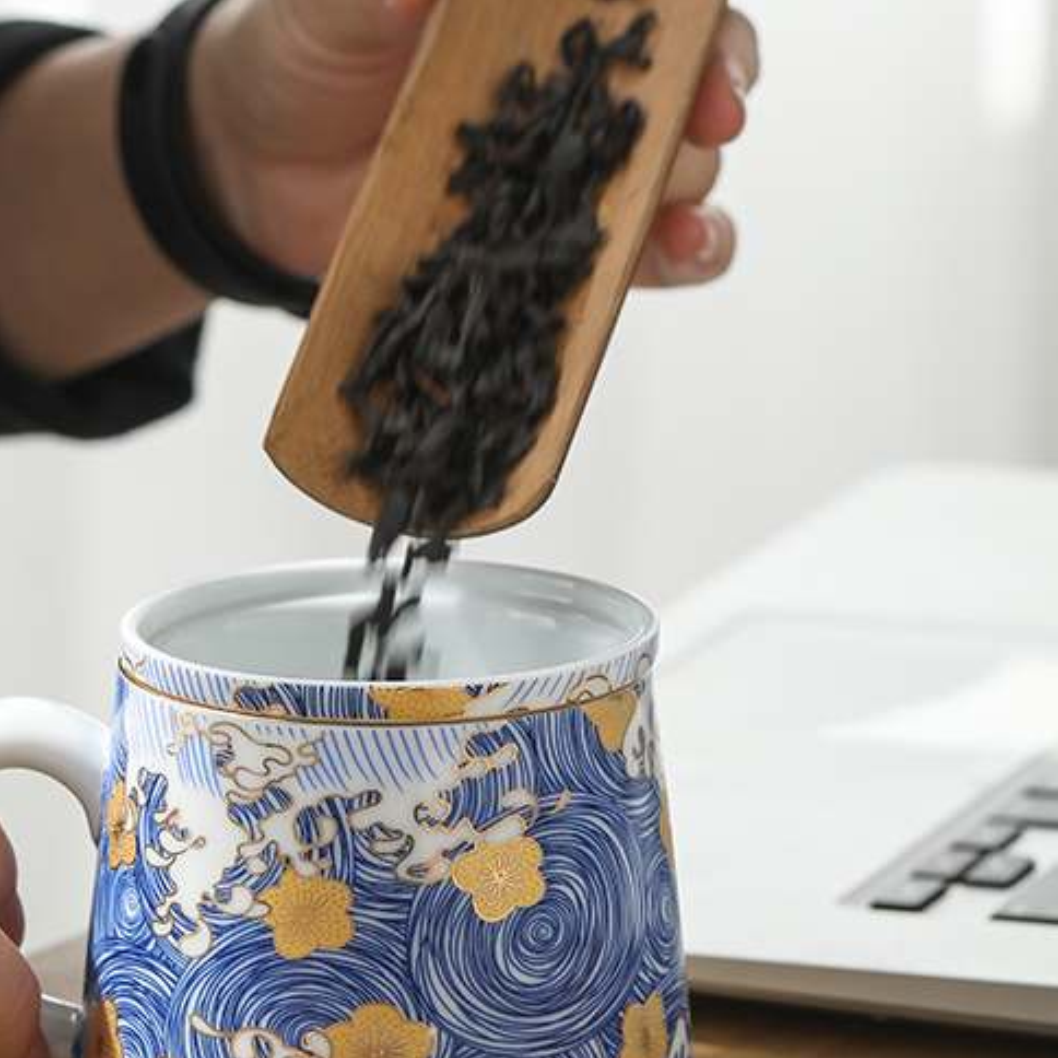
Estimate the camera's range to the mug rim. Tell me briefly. Estimated at 26.1 inches.
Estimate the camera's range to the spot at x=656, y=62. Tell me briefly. Estimated at 29.3 inches.
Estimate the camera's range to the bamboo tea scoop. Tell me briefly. Estimated at 30.2 inches.
